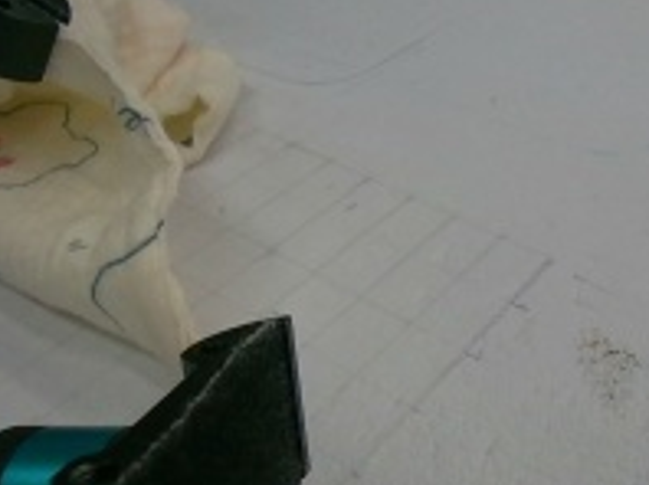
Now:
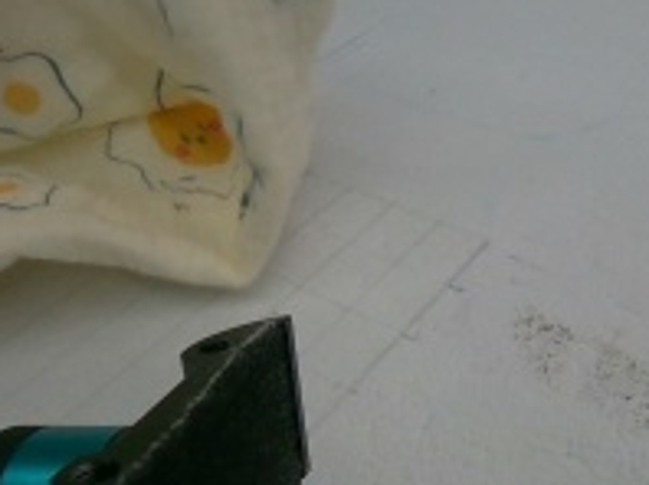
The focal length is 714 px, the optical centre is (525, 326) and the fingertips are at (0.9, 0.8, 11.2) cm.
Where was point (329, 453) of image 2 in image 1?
[391, 474]
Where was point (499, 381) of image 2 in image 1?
[565, 406]
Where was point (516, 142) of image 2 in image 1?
[579, 157]
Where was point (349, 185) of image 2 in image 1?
[410, 194]
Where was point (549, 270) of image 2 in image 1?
[614, 291]
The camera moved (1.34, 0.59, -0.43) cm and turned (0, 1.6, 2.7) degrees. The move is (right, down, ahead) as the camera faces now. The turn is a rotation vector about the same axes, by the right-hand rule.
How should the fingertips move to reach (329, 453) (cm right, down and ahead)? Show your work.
Match in image 1: (391, 474)
Lens distortion: small
Without the rotation = (391, 474) rotated by (0, -1.6, -2.7) degrees = (377, 481)
Shift in x = 377 - 329 = 48 px
Pixels from centre = 377 - 525 = -148 px
Depth = (focal length * move right - pixels from centre * move ahead) / shift = (714 * 1.34 - (-148) * (-0.43)) / 48 = (956.76 - 63.64) / 48 = 893.12 / 48 = 18.6 cm
Right of the camera = (x - centre x) * depth / focal length = (329 - 525) * 18.6 / 714 = -5.1 cm
Down from the camera = (y - centre y) * depth / focal length = (453 - 326) * 18.6 / 714 = 3.3 cm
From the fingertips = (right, down, depth) - fingertips = (-5.1, 3.3, 18.6) - (0.9, 0.8, 11.2) = (-6.0, 2.5, 7.4) cm
Is that point where the fingertips would close? no
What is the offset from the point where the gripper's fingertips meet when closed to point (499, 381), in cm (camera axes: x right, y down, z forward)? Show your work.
Match in image 1: (565, 406)
Lens distortion: small
Without the rotation = (565, 406) rotated by (0, -1.6, -2.7) degrees = (549, 404)
Shift in x = 549 - 499 = 50 px
Pixels from centre = 549 - 525 = 24 px
Depth = (focal length * move right - pixels from centre * move ahead) / shift = (714 * 1.34 - 24 * (-0.43)) / 50 = (956.76 - (-10.32)) / 50 = 967.08 / 50 = 19.3 cm
Right of the camera = (x - centre x) * depth / focal length = (499 - 525) * 19.3 / 714 = -0.7 cm
Down from the camera = (y - centre y) * depth / focal length = (381 - 326) * 19.3 / 714 = 1.5 cm
From the fingertips = (right, down, depth) - fingertips = (-0.7, 1.5, 19.3) - (0.9, 0.8, 11.2) = (-1.6, 0.7, 8.1) cm
Is that point where the fingertips would close? no
